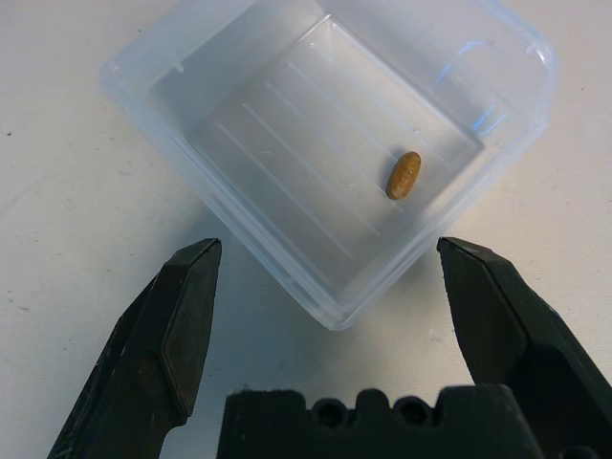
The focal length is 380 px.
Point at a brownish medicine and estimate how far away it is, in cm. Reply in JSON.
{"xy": [404, 174], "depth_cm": 14.4}
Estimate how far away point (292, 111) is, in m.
0.16
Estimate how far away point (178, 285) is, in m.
0.10
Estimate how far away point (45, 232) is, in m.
0.15
